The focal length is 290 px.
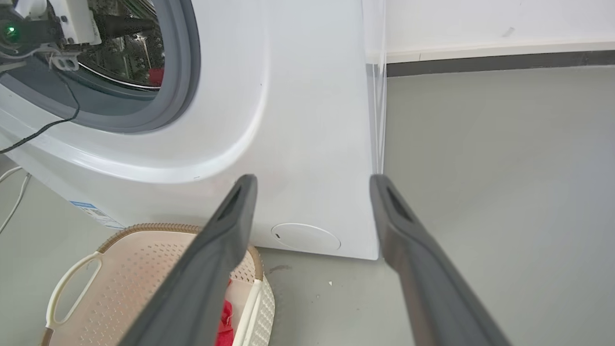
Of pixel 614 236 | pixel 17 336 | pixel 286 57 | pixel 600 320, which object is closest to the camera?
pixel 286 57

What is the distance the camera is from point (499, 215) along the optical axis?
0.522 meters

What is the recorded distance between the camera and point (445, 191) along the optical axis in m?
0.577

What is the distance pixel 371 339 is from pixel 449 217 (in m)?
0.260

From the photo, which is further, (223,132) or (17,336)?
(17,336)

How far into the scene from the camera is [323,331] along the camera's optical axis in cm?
46.3

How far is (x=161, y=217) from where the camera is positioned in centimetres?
52.5

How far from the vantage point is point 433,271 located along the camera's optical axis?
0.073 meters

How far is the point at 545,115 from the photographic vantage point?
0.641 metres

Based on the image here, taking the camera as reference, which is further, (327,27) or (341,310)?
(341,310)

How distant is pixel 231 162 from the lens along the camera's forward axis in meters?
0.337

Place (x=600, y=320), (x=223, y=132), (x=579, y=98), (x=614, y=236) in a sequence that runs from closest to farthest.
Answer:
(x=223, y=132) → (x=600, y=320) → (x=614, y=236) → (x=579, y=98)

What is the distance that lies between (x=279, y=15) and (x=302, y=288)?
0.448 m

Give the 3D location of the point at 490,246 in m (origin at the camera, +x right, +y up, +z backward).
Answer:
(0.314, -0.126, -0.491)

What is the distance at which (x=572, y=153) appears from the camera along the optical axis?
56.6 centimetres

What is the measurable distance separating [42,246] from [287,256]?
2.177 ft

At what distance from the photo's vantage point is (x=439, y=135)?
672mm

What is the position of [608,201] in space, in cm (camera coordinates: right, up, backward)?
(53.9, -5.2, -49.2)

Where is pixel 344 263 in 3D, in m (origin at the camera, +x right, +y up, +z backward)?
(0.066, -0.164, -0.524)

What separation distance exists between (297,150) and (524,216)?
1.532ft

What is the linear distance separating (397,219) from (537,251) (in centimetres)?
53.3

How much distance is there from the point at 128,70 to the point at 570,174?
2.948ft

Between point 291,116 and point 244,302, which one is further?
point 244,302
